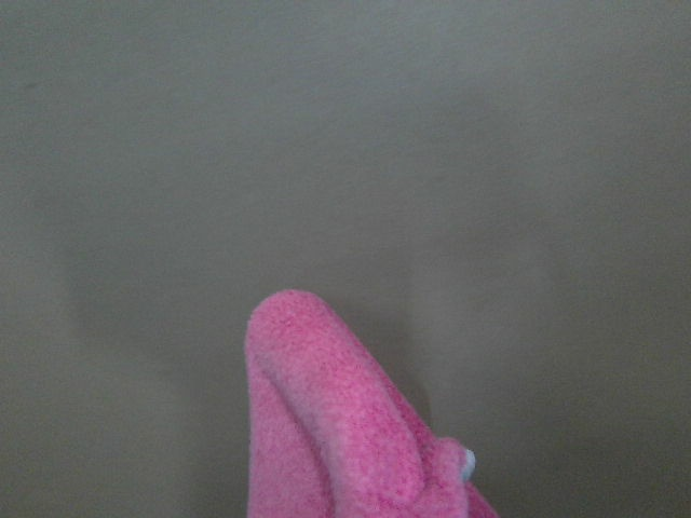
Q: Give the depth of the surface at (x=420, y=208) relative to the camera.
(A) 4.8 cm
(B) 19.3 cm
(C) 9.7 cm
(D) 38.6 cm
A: (B) 19.3 cm
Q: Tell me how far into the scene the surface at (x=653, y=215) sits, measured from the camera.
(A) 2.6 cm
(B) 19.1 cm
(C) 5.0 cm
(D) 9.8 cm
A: (B) 19.1 cm
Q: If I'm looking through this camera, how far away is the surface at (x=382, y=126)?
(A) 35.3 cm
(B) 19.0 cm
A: (B) 19.0 cm
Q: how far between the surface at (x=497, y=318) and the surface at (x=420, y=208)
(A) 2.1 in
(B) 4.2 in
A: (A) 2.1 in
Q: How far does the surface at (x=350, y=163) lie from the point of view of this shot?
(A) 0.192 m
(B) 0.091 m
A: (A) 0.192 m
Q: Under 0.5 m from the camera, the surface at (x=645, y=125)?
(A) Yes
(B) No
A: (A) Yes
